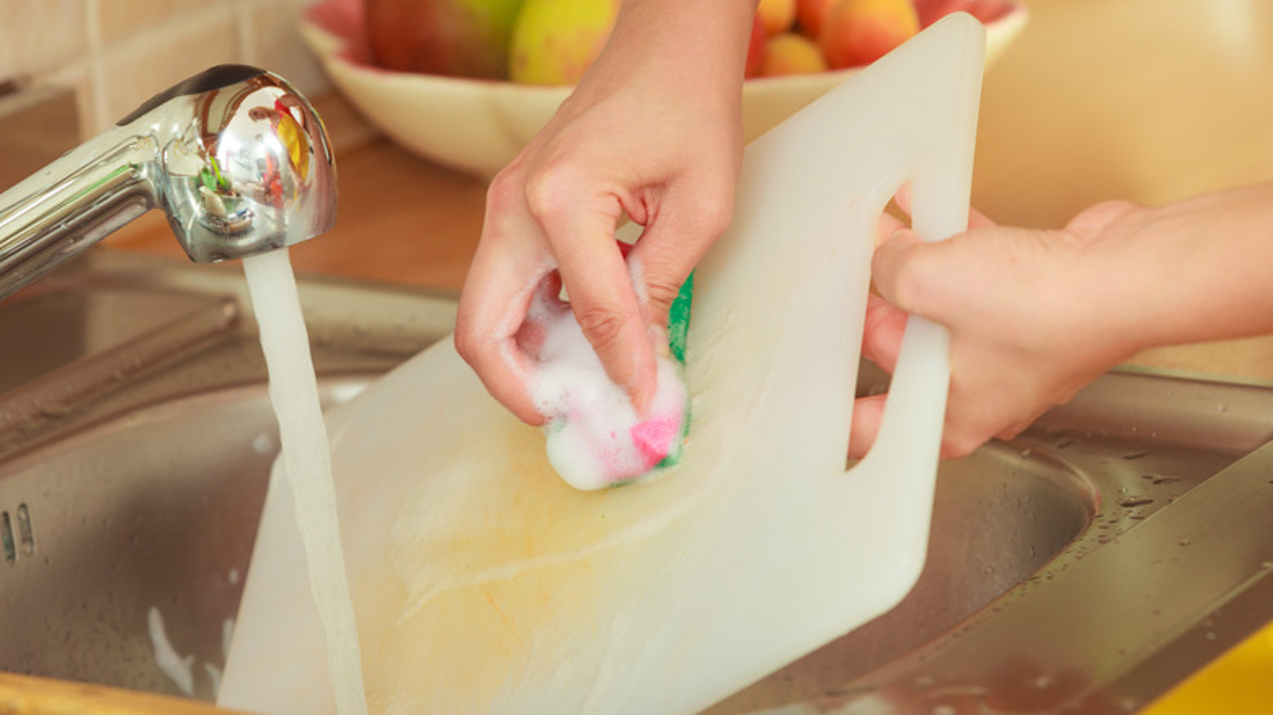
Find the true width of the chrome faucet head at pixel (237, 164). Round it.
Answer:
0.06 m
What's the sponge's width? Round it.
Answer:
0.07 m
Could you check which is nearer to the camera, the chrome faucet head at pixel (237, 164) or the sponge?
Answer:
the chrome faucet head
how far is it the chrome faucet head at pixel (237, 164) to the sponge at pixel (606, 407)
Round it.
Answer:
0.19 m
